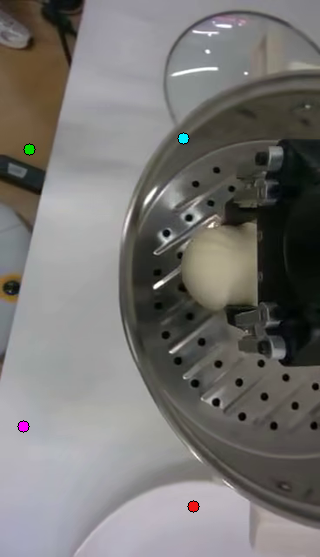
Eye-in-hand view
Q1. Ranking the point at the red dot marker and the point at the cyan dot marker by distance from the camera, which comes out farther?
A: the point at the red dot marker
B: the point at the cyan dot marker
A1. A: the point at the red dot marker

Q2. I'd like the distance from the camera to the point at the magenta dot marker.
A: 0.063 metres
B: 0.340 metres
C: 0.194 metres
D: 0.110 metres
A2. B: 0.340 metres

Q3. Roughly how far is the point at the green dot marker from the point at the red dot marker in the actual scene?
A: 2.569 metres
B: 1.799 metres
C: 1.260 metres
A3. C: 1.260 metres

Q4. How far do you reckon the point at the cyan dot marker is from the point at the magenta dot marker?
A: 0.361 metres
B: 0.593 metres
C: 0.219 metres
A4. A: 0.361 metres

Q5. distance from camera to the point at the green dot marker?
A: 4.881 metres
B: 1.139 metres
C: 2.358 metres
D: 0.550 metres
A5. B: 1.139 metres

